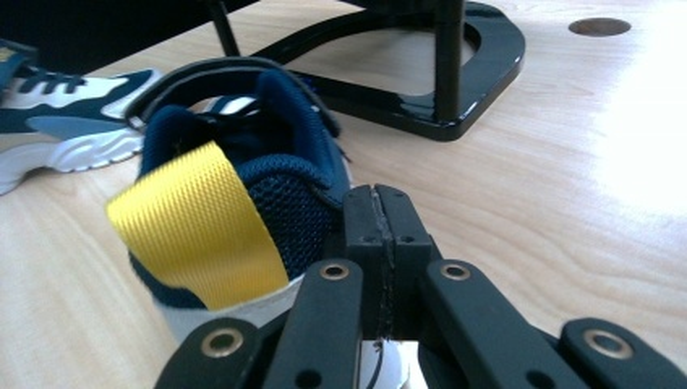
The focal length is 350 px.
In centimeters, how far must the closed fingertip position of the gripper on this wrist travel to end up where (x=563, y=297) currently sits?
10.0

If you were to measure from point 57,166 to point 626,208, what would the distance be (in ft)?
1.304

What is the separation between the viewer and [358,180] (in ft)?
0.744

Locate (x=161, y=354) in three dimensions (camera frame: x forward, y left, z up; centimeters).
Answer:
(16.0, 8.3, -7.3)

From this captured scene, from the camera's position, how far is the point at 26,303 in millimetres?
195

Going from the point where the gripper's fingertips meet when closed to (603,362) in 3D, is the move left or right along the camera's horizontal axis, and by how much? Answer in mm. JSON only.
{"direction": "right", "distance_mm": 29}

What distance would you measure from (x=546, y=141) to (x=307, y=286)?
8.48 inches

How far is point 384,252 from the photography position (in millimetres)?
79

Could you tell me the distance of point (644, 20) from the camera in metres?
0.330

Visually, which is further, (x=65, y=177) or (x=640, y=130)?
(x=65, y=177)

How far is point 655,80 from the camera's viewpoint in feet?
0.836

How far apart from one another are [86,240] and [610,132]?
1.124 feet

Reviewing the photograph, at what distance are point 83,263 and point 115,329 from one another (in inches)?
2.50

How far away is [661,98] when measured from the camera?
0.239 m

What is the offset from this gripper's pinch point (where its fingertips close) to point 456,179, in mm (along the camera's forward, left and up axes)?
(100, -60, 15)

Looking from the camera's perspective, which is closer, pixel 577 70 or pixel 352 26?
pixel 577 70

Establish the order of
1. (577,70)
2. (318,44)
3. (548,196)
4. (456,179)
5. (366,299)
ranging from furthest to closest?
(318,44) > (577,70) > (456,179) > (548,196) > (366,299)

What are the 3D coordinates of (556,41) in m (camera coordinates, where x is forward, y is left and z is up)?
(0.327, -0.200, 0.143)

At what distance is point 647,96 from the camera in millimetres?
242

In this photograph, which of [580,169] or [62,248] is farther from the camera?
[62,248]

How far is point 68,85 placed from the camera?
276mm

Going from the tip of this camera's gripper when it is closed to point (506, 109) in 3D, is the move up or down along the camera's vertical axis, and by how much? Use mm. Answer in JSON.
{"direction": "up", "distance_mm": 69}

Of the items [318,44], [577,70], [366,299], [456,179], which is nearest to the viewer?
[366,299]

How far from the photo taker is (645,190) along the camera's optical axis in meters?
0.183

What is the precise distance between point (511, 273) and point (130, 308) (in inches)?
7.46

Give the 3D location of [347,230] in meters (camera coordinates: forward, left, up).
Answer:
(0.083, -0.001, -0.009)

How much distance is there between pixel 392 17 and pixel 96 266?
1.279 feet
